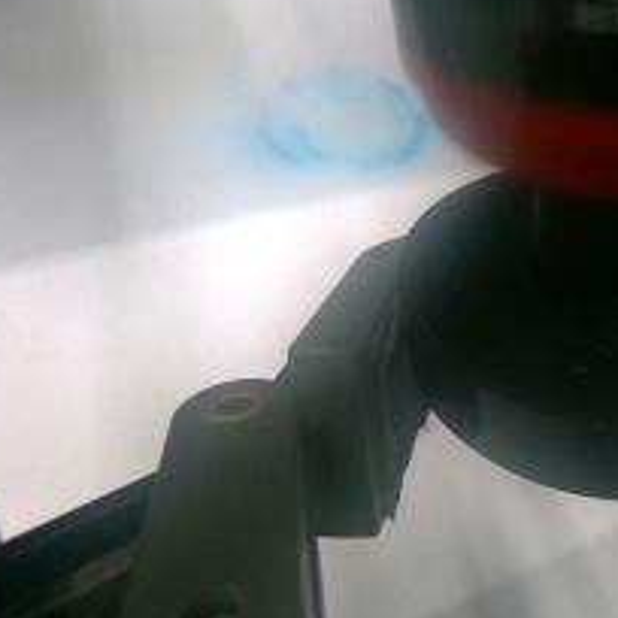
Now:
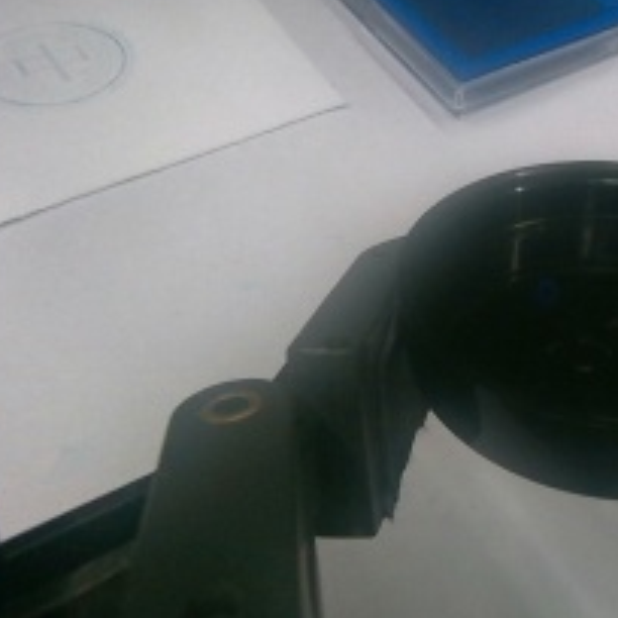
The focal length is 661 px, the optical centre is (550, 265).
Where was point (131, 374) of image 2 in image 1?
out of view
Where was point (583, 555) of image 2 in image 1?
out of view
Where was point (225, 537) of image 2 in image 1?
on the gripper
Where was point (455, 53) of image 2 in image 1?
out of view
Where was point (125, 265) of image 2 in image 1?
out of view
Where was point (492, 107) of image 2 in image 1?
out of view
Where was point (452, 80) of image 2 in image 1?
out of view
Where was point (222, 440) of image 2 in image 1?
on the gripper
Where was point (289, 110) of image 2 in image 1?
out of view
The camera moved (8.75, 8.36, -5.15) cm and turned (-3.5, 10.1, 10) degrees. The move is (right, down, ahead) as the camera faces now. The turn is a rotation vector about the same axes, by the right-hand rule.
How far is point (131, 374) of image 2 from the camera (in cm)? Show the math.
In image 1: out of view, so can't triangulate
Estimated depth ≈ 14.8 cm
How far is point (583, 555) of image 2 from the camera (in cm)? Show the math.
In image 1: out of view, so can't triangulate
Estimated depth ≈ 14.3 cm
